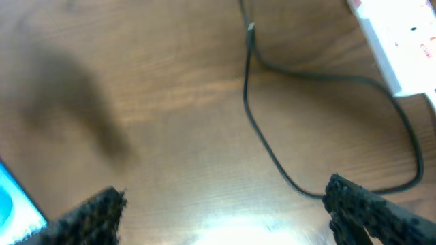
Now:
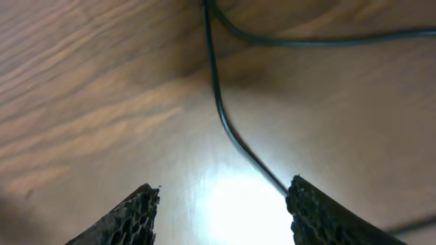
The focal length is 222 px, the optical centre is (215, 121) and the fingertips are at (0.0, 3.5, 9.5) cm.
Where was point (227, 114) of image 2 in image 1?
[248, 104]
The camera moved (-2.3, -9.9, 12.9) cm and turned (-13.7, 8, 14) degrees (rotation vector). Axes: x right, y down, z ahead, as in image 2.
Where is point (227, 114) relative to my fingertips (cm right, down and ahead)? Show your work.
In image 1: (248, 104)
Lens distortion: small
Corrected for the turn = (248, 104) rotated by (13.7, -8, -14) degrees = (206, 45)
Parallax in y = 45 - 114 = -69 px
Pixels from centre = 45 - 121 = -76 px
Depth = (focal length * move down - pixels from centre * move ahead) / parallax = (222 * (-9.9) - (-76) * 12.9) / (-69) = (-2197.8 - (-980.4)) / (-69) = -1217.4 / (-69) = 17.6 cm
Right of the camera = (x - centre x) * depth / focal length = (227 - 215) * 17.6 / 222 = 1.0 cm
Down from the camera = (y - centre y) * depth / focal length = (114 - 121) * 17.6 / 222 = -0.6 cm
Offset = (right, down, depth) - fingertips = (1.0, -0.6, 17.6) - (0.0, 3.5, 9.5) = (1.0, -4.1, 8.1) cm
Would closing now pinch that exact spot? no
